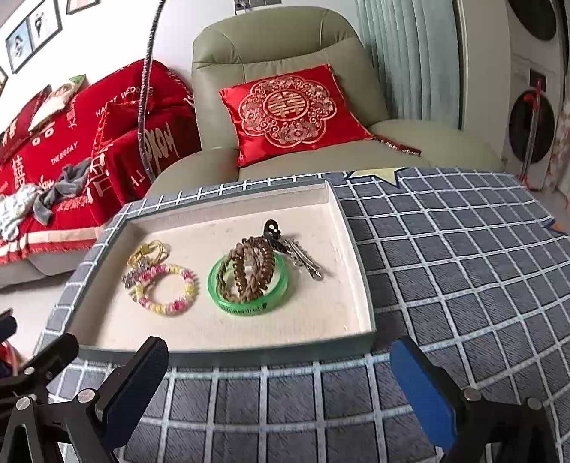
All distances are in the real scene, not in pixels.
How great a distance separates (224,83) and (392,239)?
0.95 meters

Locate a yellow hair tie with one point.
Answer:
(149, 251)

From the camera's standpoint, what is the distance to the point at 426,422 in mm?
61

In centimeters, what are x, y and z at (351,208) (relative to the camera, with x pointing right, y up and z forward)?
(8.2, 3.0, 32.2)

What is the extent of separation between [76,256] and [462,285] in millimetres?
1364

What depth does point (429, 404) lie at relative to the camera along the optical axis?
2.49 inches

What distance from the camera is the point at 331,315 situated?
0.21 meters

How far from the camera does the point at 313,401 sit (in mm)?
152

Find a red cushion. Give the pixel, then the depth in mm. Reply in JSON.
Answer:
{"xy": [289, 113], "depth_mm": 770}

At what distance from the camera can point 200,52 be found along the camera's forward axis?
35.18 inches

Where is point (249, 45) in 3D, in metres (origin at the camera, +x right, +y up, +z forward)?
(-0.135, 0.772, 0.883)

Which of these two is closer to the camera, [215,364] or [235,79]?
[215,364]

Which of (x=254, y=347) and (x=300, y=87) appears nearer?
(x=254, y=347)

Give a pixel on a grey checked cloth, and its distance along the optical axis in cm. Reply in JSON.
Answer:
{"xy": [478, 281], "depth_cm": 20.4}

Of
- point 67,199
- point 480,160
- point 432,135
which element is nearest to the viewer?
point 480,160

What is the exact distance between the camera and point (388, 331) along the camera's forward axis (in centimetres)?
18.6

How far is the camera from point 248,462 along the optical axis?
121 millimetres

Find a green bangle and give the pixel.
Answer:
(248,307)

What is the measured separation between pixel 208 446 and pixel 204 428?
0.01m

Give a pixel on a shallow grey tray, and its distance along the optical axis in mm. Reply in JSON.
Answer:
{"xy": [360, 272], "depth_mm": 201}

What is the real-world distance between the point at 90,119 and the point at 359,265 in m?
1.69

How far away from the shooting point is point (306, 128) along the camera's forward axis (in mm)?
758
